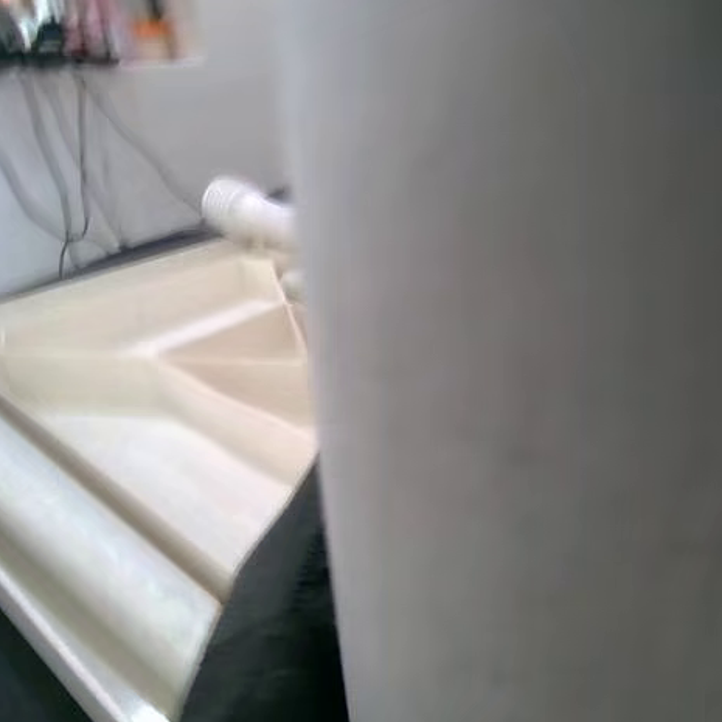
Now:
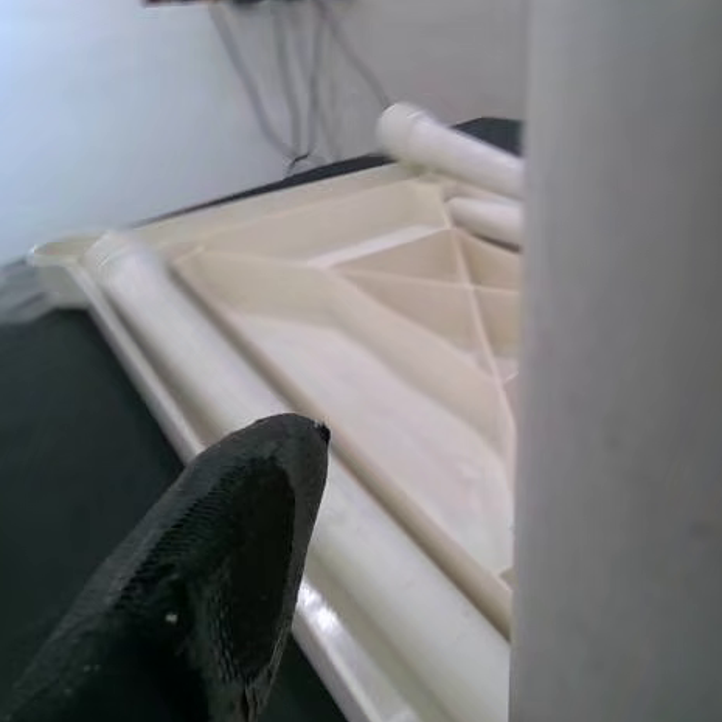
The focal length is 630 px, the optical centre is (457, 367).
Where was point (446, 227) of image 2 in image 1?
[282, 302]
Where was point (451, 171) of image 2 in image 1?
[280, 244]
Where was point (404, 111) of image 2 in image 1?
[227, 185]
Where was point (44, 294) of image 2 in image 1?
out of view
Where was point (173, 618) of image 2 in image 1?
out of view
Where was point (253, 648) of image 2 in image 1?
on the gripper
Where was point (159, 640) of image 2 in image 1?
out of view
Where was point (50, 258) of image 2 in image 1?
out of view
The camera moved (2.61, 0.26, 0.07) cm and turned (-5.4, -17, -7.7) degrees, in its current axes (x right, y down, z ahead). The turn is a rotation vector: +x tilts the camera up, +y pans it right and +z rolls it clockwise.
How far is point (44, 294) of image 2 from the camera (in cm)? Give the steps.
Same point in image 1: out of view, so can't triangulate
Depth by eye ≈ 37.7 cm
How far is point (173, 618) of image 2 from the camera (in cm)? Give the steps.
Same point in image 1: out of view, so can't triangulate
Depth by eye ≈ 6.2 cm
